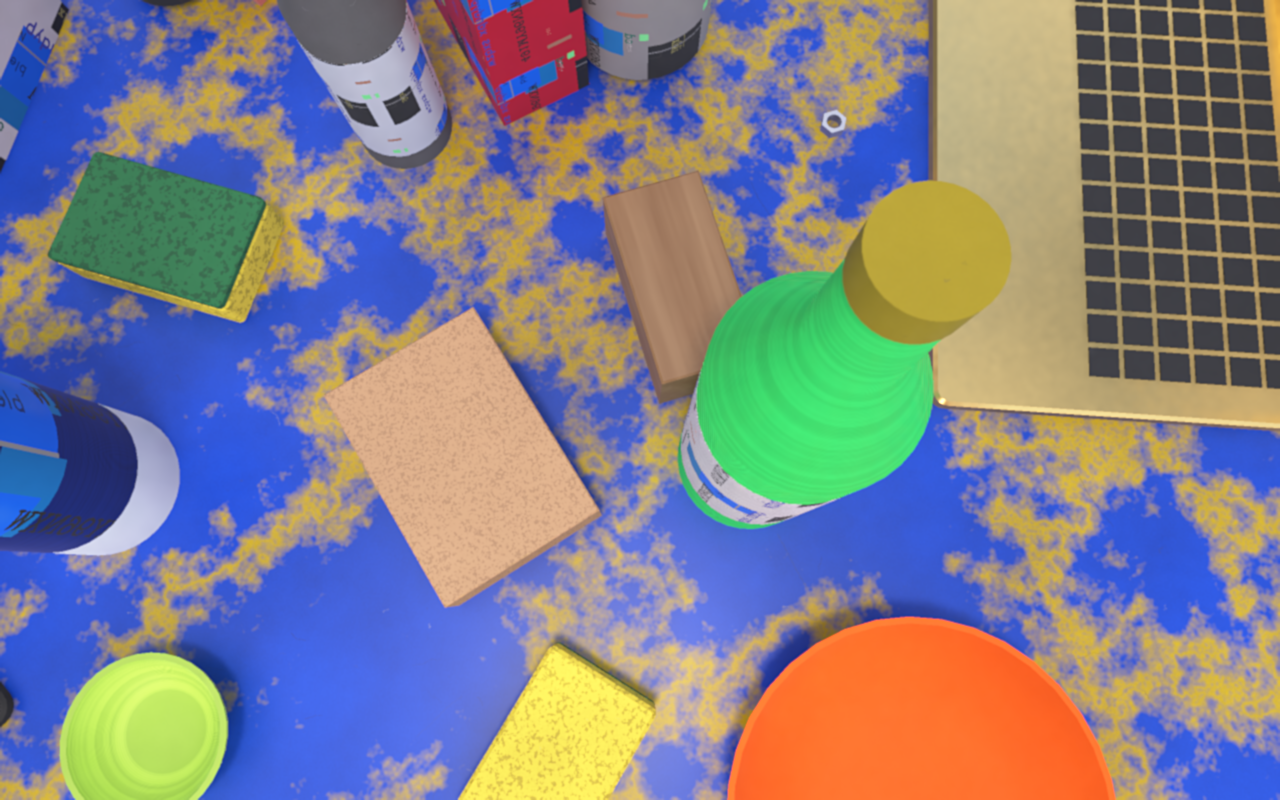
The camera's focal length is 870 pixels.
The surface at column 766, row 279 sits 48.9 cm from the camera.
Relative to the camera, the laptop at column 1116, row 205 sits at a depth of 48.7 cm.
The nut at column 836, row 118 appears at a camera distance of 50.6 cm.
The estimated depth of the sponge at column 167, row 236 from the camera is 46.0 cm.
The bottle at column 838, row 360 is at a depth of 21.5 cm.
Looking at the surface at column 411, row 0 and the surface at column 107, row 675, the one further back is the surface at column 411, row 0.
From the viewpoint of this photo, the surface at column 371, row 161 is 50.3 cm away.
